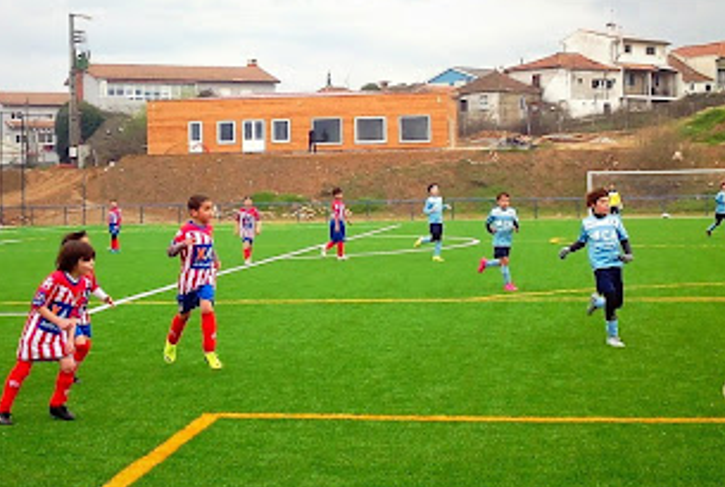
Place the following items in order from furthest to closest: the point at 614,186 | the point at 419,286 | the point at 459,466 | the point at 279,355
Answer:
the point at 614,186 > the point at 419,286 > the point at 279,355 > the point at 459,466

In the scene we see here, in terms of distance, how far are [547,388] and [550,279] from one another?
9639mm

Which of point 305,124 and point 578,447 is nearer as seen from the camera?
point 578,447

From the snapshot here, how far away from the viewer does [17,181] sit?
146 ft

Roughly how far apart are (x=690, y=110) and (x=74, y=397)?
48028mm

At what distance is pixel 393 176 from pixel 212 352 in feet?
132

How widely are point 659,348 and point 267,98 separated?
4255 centimetres

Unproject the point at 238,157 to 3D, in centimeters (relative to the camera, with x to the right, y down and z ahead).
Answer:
(-552, -382, 5125)

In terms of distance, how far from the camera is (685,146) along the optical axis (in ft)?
164

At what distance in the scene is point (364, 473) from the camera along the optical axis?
19.9 feet

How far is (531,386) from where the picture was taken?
8.78 meters

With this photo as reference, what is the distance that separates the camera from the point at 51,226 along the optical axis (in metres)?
41.3

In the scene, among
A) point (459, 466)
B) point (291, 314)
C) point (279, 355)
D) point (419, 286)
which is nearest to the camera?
point (459, 466)

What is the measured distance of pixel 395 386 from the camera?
8.84 meters

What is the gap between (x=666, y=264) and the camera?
20.9m

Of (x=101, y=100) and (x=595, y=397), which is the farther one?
(x=101, y=100)

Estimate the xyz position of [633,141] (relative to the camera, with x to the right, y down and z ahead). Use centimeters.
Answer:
(1212, -458, 5165)

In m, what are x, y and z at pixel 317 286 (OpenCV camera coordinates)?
(-0.67, 0.63, 17.15)

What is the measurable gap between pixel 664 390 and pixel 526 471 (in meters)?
2.81

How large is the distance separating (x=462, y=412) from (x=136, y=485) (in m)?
2.61

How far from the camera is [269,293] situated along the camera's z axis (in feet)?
53.0

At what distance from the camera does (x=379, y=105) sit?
170 feet

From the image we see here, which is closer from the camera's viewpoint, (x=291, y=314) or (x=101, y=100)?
(x=291, y=314)
